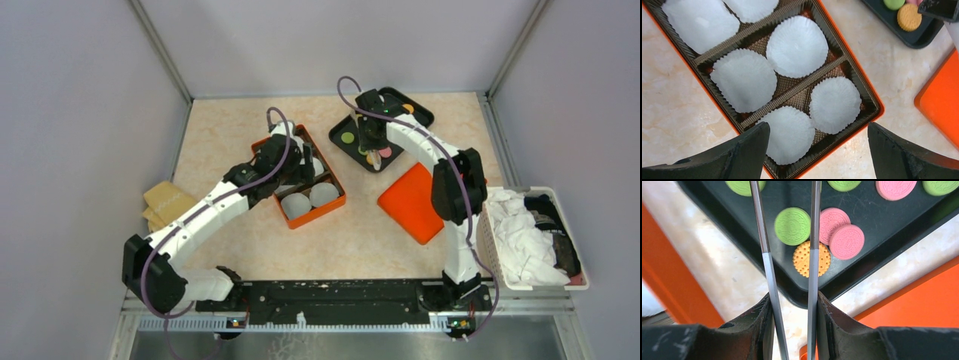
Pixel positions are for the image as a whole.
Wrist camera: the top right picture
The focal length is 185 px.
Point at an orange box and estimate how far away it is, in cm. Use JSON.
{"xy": [856, 72], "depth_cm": 28.8}
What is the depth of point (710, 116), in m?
0.289
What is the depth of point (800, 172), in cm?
27.4
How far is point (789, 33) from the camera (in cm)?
30.0
